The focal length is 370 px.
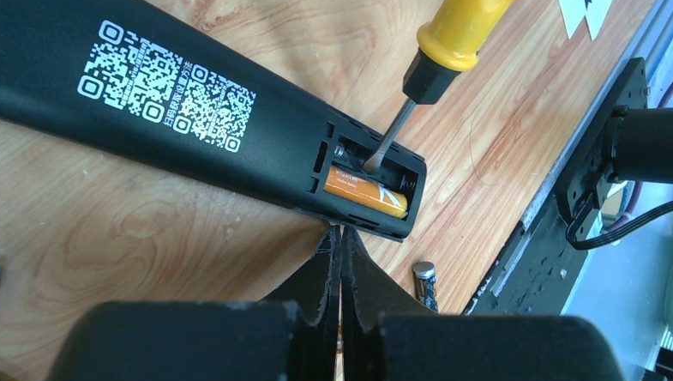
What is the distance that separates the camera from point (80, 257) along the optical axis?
0.328ft

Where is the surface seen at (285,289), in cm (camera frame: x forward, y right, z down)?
(8.6, -1.2, 2.3)

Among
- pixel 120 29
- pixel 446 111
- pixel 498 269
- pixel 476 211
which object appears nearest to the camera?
pixel 120 29

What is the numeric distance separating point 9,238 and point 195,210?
0.044m

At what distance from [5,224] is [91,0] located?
0.187 feet

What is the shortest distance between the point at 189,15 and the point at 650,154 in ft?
1.138

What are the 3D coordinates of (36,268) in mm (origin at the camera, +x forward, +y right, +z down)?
(95, -76, 20)

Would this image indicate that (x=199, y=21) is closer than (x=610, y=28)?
Yes

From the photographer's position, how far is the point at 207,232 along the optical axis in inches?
4.76

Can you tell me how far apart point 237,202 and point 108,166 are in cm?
3.9

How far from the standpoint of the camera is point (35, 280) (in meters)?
0.095

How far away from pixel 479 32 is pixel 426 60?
15 mm

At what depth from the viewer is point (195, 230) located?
118 mm

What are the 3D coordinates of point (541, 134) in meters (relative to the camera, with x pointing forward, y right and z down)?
(0.261, 0.147, -0.040)

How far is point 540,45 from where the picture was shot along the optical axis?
0.243 meters

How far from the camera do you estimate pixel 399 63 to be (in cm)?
16.5

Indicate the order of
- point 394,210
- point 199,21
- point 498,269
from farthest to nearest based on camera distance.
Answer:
point 498,269
point 394,210
point 199,21

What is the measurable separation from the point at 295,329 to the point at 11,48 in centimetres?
8.6

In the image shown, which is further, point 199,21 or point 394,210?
point 394,210

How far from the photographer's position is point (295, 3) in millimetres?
130

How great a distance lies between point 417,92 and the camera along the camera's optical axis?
110 millimetres

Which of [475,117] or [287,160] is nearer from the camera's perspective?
[287,160]

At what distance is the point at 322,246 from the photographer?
0.121m
